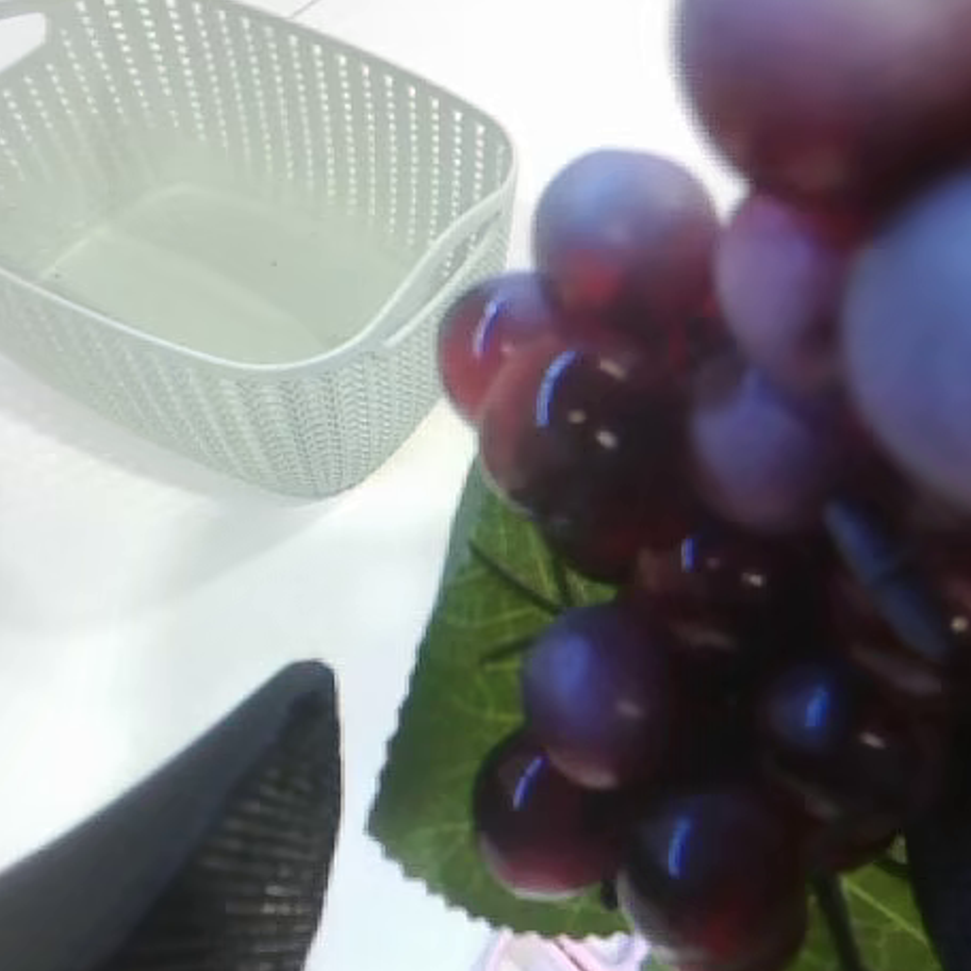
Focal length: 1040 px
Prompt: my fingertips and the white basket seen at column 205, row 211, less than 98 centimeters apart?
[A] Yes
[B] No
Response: A

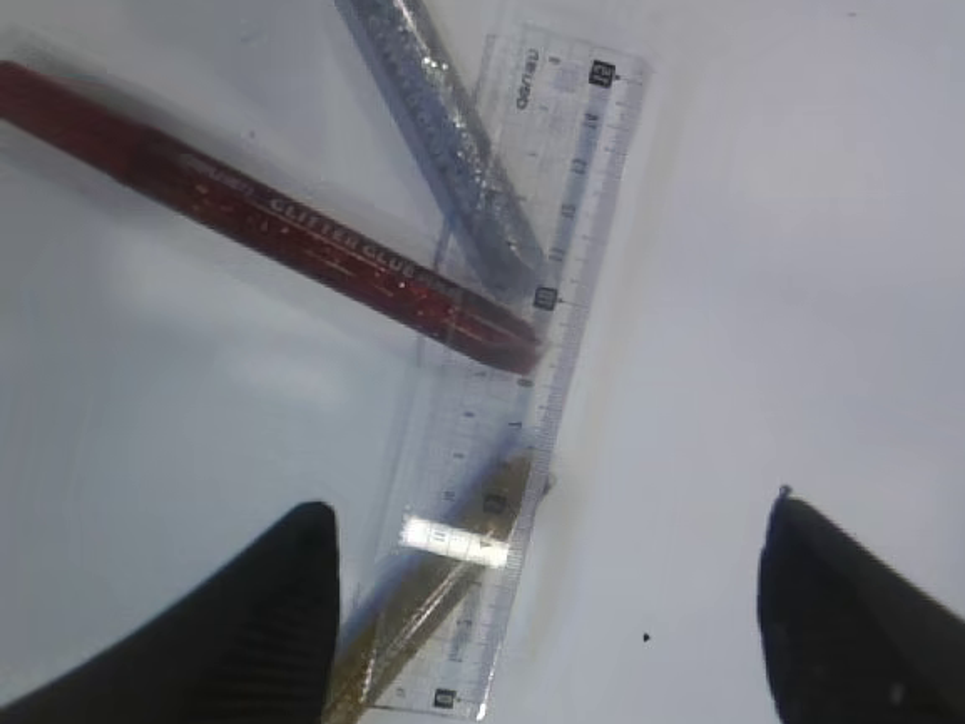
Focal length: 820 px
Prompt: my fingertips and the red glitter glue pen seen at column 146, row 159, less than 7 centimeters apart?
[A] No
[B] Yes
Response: A

